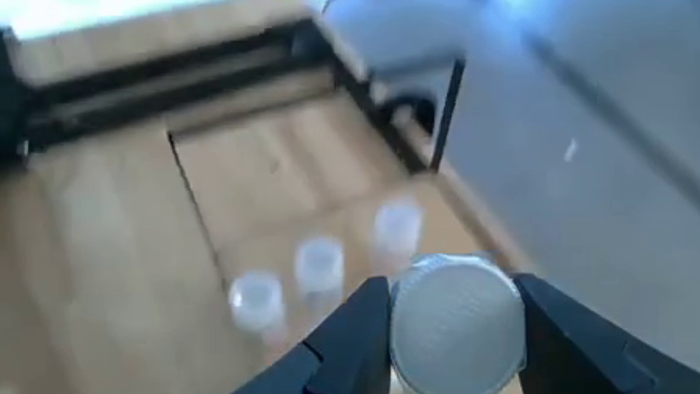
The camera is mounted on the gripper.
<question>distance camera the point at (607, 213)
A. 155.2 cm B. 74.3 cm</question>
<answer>A</answer>
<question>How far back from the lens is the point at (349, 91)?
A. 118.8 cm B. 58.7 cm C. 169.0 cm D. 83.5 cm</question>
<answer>B</answer>
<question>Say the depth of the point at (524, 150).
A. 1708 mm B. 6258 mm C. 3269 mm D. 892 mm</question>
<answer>A</answer>
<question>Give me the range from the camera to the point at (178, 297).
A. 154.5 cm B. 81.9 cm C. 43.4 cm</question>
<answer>C</answer>
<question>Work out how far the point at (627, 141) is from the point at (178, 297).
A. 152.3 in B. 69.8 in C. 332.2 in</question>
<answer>B</answer>
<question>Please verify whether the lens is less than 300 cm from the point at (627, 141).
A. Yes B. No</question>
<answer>A</answer>
